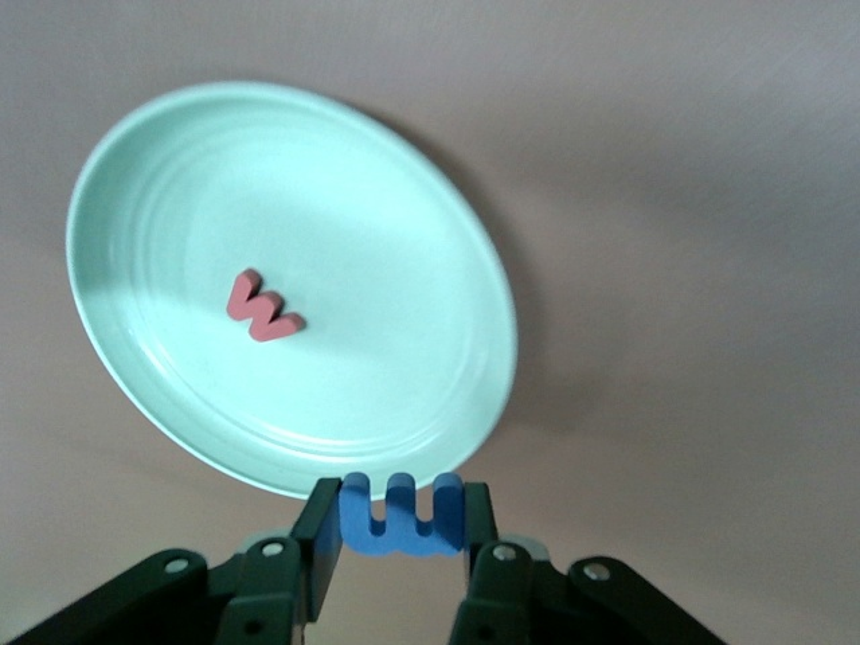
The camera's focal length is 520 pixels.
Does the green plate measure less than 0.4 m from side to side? yes
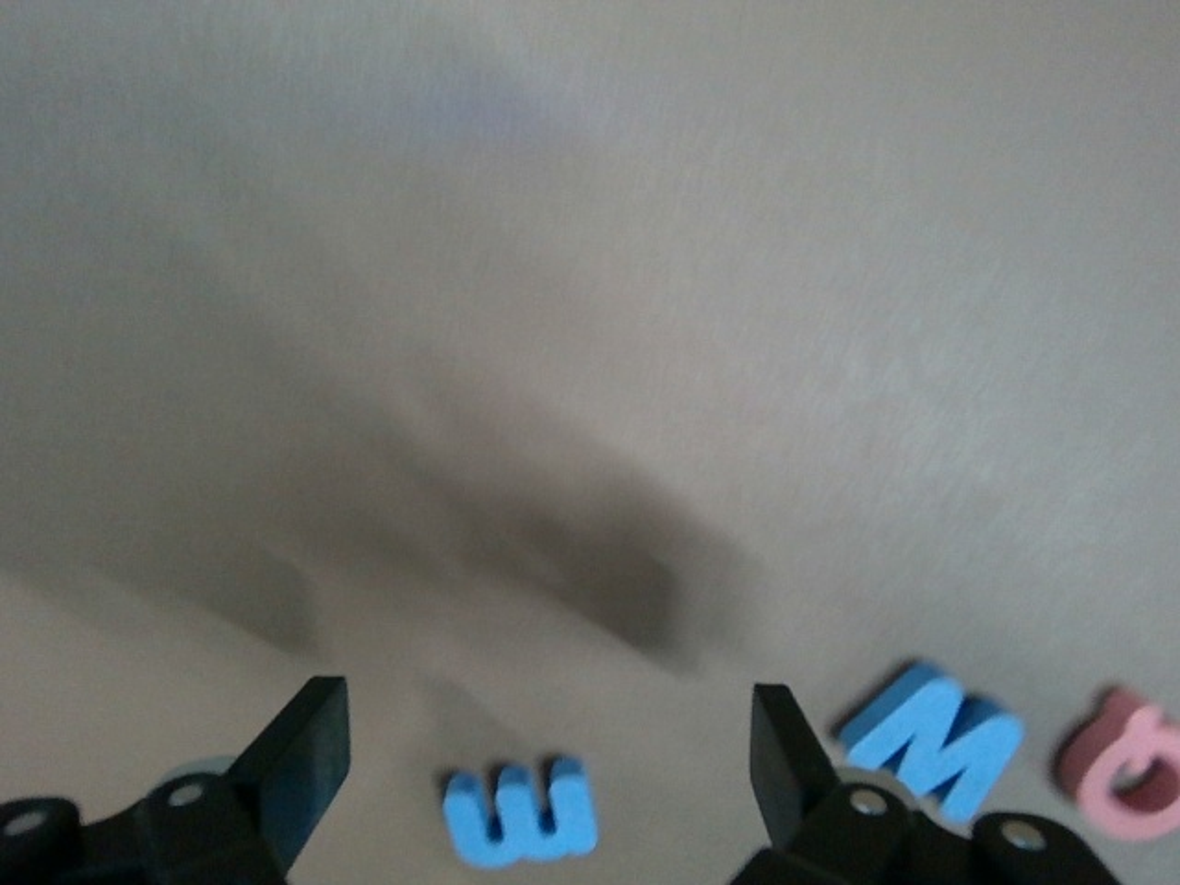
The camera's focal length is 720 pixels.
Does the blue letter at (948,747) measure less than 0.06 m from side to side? yes
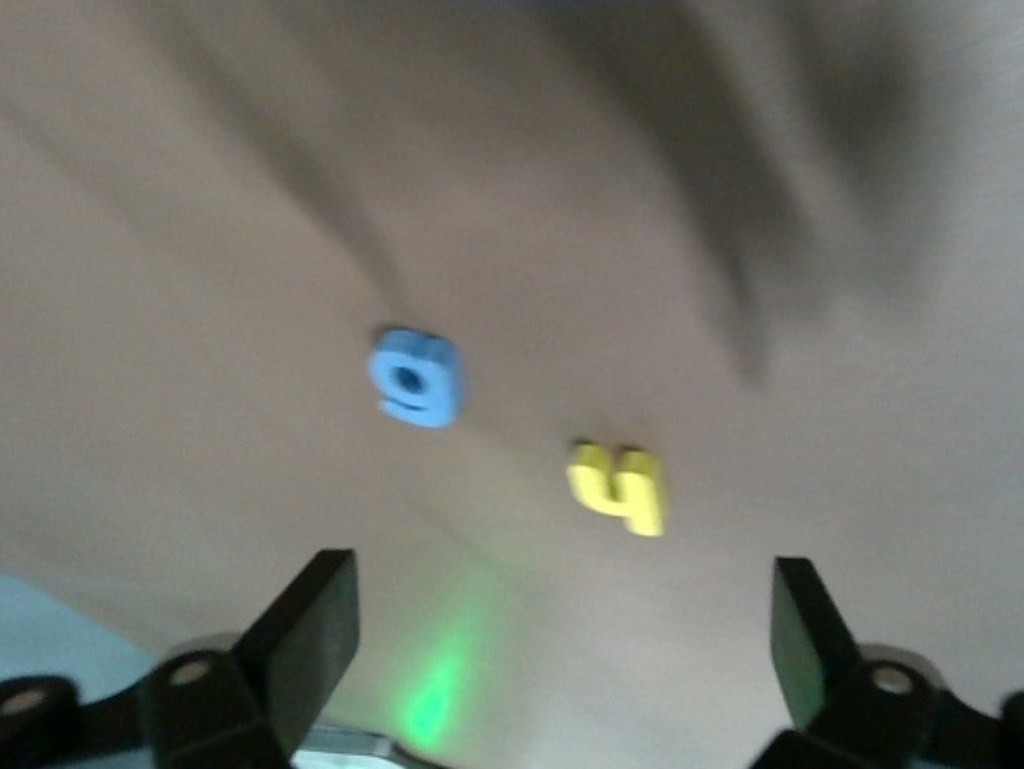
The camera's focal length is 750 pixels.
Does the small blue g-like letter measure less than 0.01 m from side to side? no
